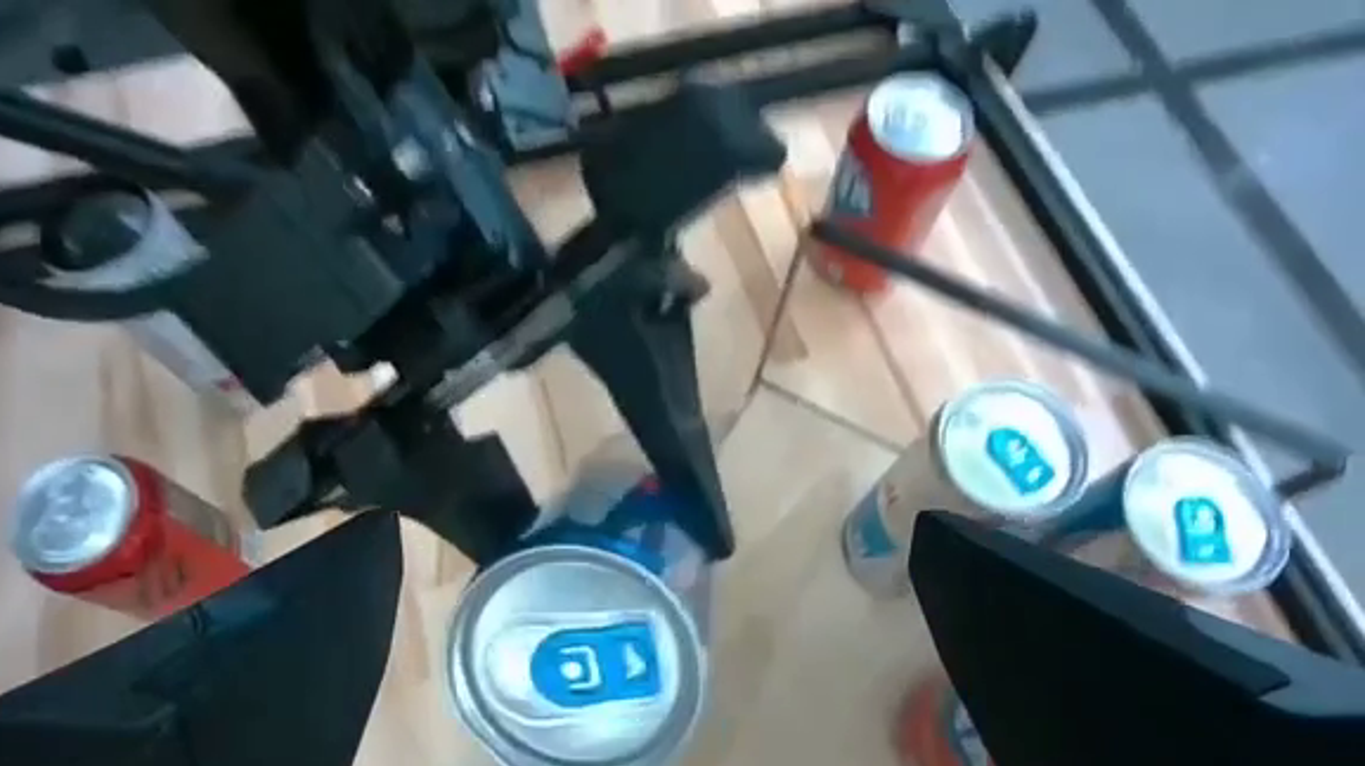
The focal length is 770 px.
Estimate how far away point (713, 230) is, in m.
0.52
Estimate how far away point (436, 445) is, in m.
0.23
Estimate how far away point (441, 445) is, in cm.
23.2
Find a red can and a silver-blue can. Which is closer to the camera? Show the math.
Red can: pixel (126, 544), depth ≈ 32.5 cm
Silver-blue can: pixel (578, 627), depth ≈ 14.9 cm
Comparison: 14.9 < 32.5
Closer to the camera: silver-blue can
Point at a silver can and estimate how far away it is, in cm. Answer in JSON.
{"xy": [994, 462], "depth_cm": 26.3}
